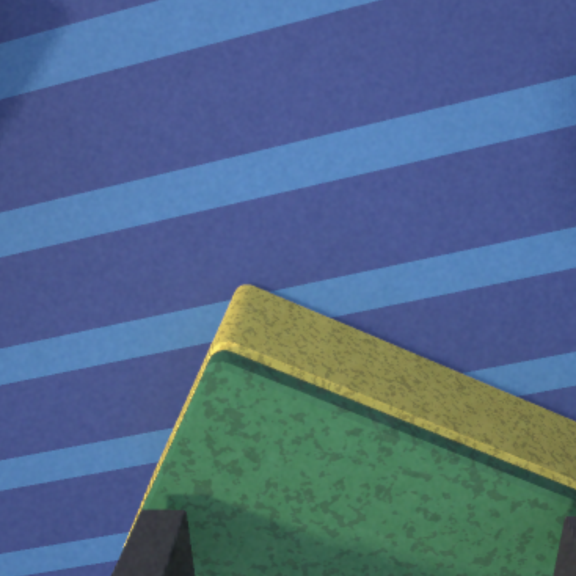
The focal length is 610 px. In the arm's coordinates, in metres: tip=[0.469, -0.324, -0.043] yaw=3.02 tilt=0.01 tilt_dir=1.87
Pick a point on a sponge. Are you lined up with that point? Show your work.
Sponge: at (374, 488)
Spot straight below the gripper: (372, 530)
Gap right in the picture ≈ 0.000 m
Gap up in the picture ≈ 0.011 m
Picture right, in the arm's axes = (cos(yaw), sin(yaw)) = (cos(3.02), sin(3.02)) = (-0.993, 0.121)
Picture up, in the arm's axes = (-sin(yaw), cos(yaw)) = (-0.121, -0.993)
Move = gap right × picture right + gap up × picture up = 0.000 × (-0.993, 0.121) + 0.011 × (-0.121, -0.993) = (-0.001, -0.011) m
New position = tip + move = (0.469, -0.324) + (-0.001, -0.011) = (0.468, -0.335) m
Length of the move = √((-0.001)² + (-0.011)²) = 0.011 m
Lined up (within 0.02 m)? 0.011 < 0.02, so yes
